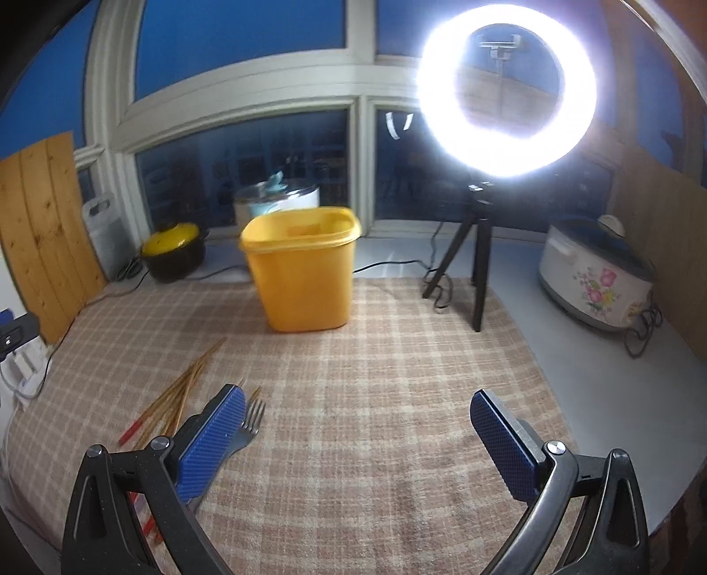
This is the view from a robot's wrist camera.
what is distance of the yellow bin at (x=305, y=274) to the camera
approx. 30.9 cm
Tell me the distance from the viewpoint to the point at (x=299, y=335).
approx. 36.7 cm
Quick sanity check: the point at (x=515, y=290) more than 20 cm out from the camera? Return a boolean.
true
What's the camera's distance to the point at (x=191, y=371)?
approx. 29.8 cm
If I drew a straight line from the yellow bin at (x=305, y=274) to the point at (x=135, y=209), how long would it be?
approx. 70.6 cm
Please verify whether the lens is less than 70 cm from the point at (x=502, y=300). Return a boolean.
true
